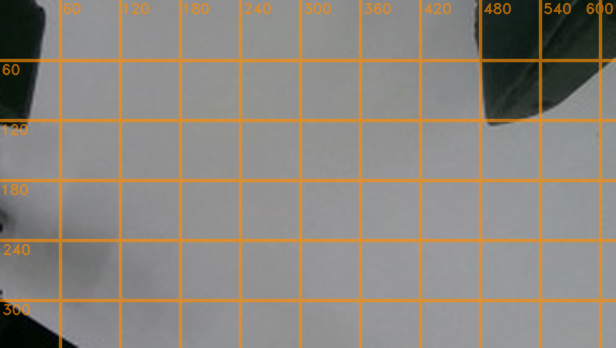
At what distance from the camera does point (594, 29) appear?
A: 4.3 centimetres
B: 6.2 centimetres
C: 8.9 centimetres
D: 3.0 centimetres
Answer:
B
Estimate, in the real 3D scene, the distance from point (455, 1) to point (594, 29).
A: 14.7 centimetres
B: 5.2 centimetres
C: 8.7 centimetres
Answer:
A
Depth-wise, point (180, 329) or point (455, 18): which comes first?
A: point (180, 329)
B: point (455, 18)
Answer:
B
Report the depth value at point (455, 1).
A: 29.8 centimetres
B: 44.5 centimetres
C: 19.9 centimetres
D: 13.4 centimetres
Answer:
C
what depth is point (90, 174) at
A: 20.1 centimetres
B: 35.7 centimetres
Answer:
B
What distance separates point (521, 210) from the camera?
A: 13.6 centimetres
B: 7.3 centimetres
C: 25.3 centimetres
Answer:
C
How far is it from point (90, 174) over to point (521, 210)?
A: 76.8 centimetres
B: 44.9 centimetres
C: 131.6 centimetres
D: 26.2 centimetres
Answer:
D
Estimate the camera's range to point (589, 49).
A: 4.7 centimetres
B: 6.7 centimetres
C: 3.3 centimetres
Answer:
B
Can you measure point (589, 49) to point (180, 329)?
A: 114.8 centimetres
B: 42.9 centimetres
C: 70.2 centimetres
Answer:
B
